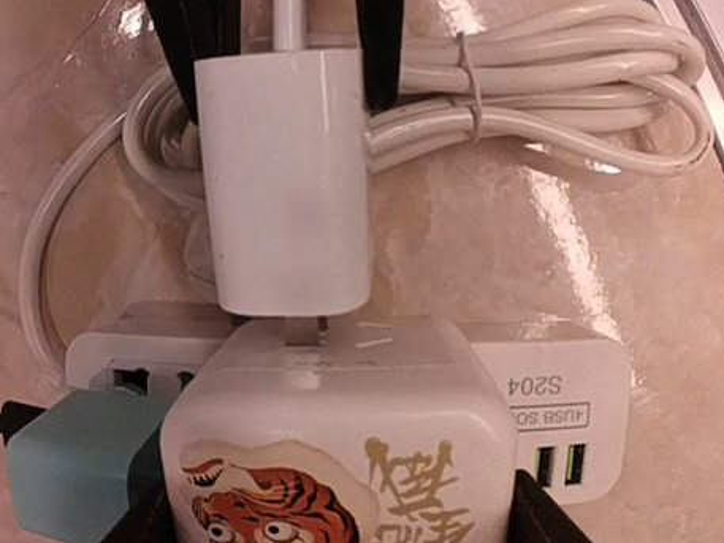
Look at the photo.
To push the white power strip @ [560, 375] aside, should the gripper travel along the right or left part of the frame? Right.
Between saying the white power strip is on the photo's right and saying it is on the photo's left, which is accurate, the second or the first? The first.
